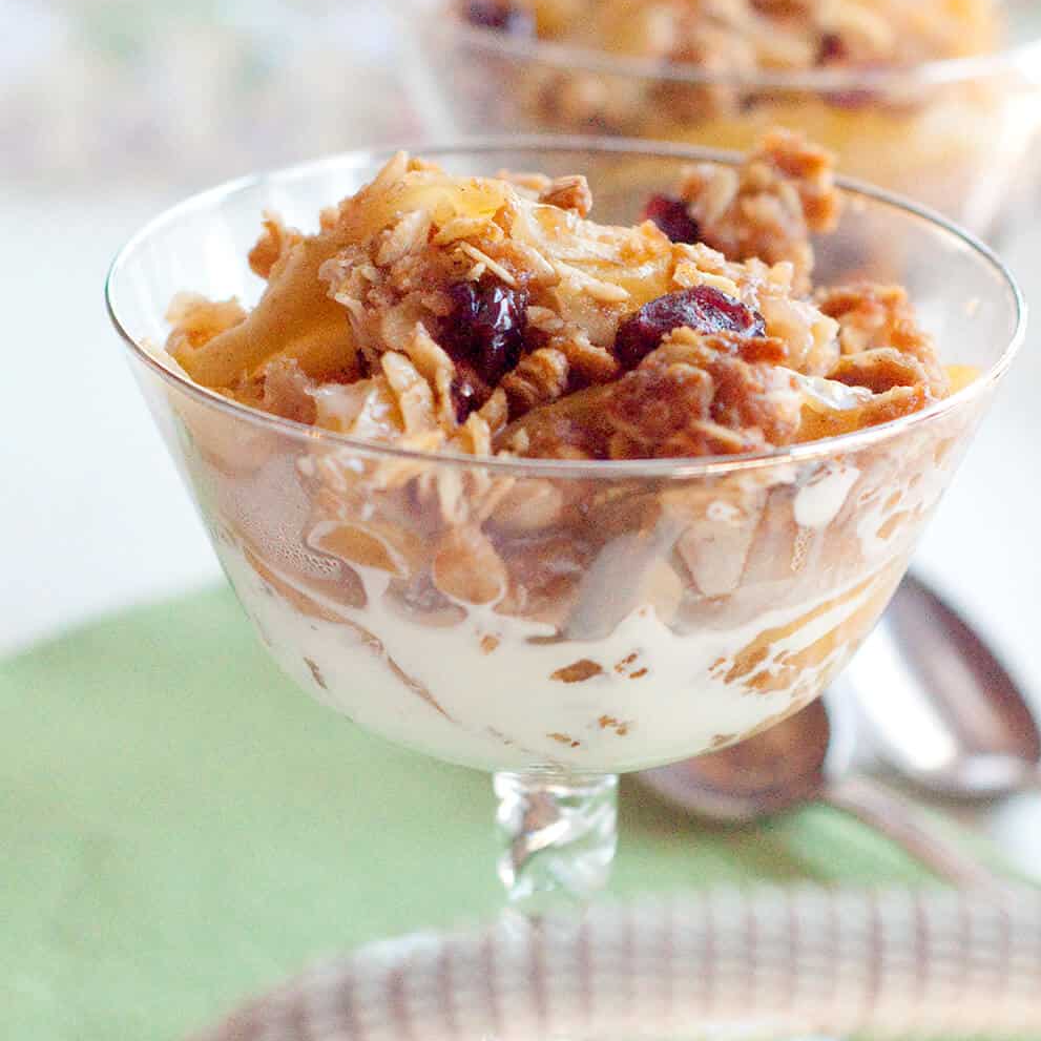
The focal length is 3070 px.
The overall length of the dried cranberry at (683, 314) works out to 1.6 centimeters.
In real life, the apple cranberry crisp at (565, 320) is about 8.2 centimeters long.
In the real world, the longest dimension of the glass dish rim at (558, 463) is about 9.8 centimeters.
